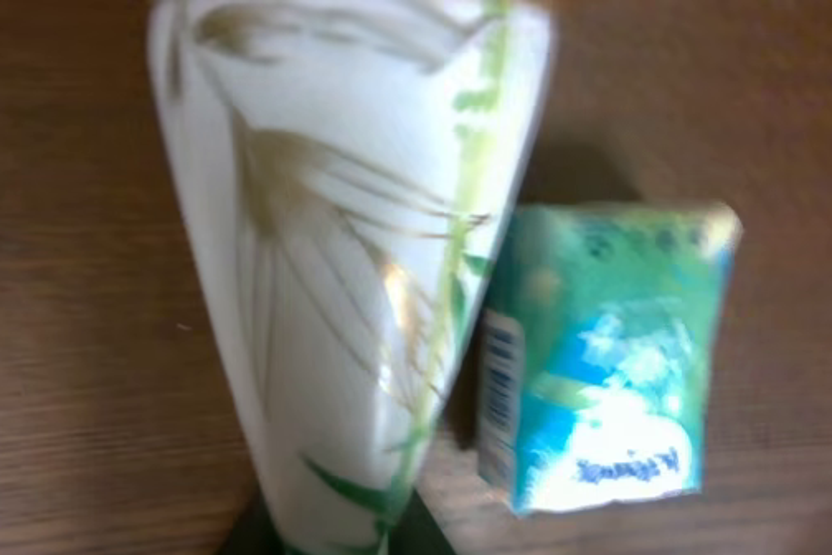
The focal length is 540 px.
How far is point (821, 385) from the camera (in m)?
0.18
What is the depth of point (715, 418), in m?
0.17
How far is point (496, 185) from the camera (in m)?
0.14
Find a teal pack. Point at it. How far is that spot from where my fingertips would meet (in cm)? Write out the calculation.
Where the fingertips would meet: pixel (334, 490), depth ≈ 9.5 cm
Teal pack: pixel (605, 299), depth ≈ 11.8 cm
Forward = object depth - fingertip depth = 11.8 - 9.5 = 2.3 cm
Right of the fingertips ≈ 6.0 cm
Down from the fingertips ≈ -3.4 cm
Distance = √(forward² + right² + down²) = √(2.3² + 6.0² + (-3.4)²) = 7.3 cm
